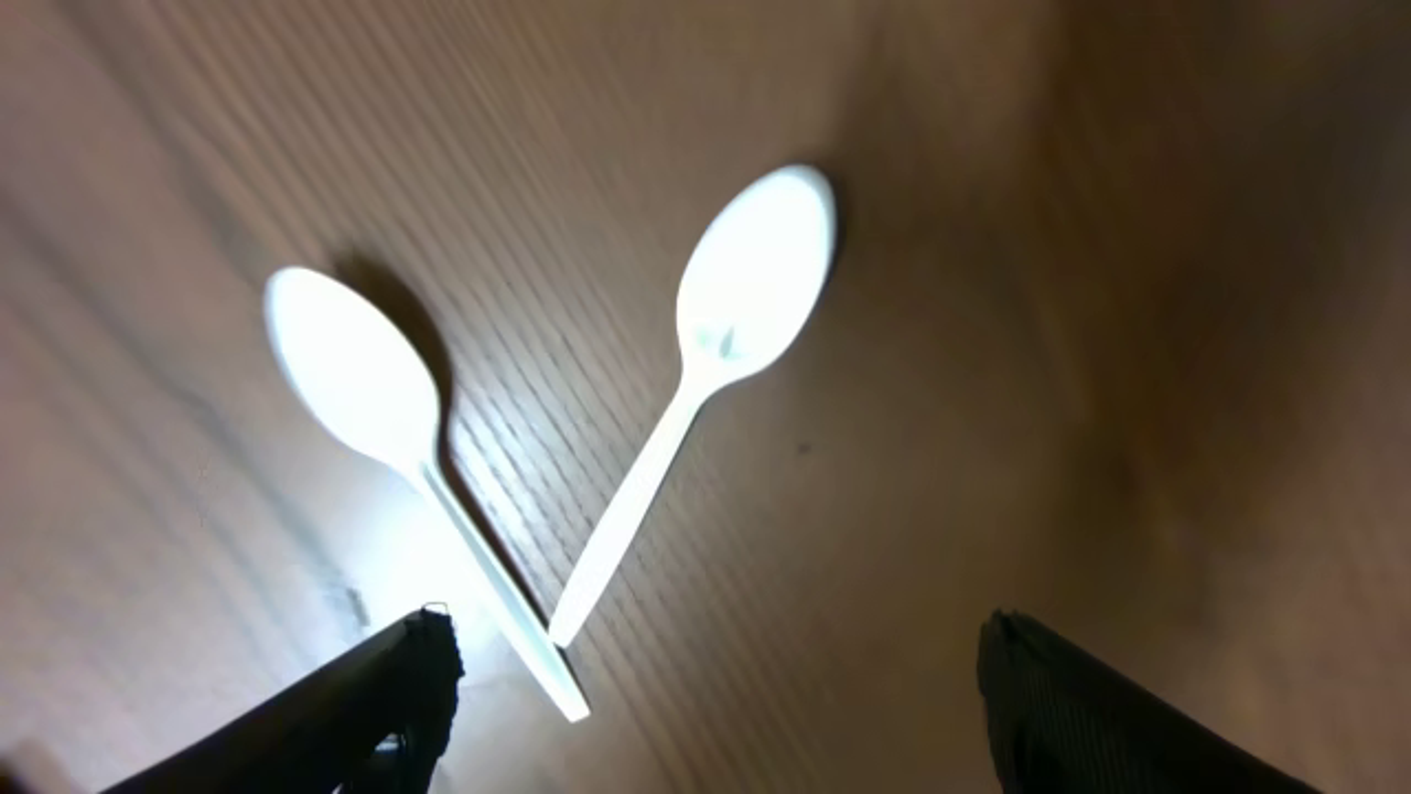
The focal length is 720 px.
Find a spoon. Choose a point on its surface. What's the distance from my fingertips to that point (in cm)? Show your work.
Where the fingertips would meet: pixel (704, 652), depth ≈ 9.5 cm
Spoon: pixel (757, 267), depth ≈ 20.3 cm
Ahead = object depth − fingertip depth = 20.3 − 9.5 = 10.8 cm
Right of the fingertips ≈ 1.4 cm
Down from the fingertips ≈ -7.1 cm
Total distance = √(ahead² + right² + down²) = √(10.8² + 1.4² + (-7.1)²) = 13.0 cm
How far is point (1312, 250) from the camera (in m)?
0.208
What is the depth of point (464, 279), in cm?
21.4
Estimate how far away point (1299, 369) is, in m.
0.215
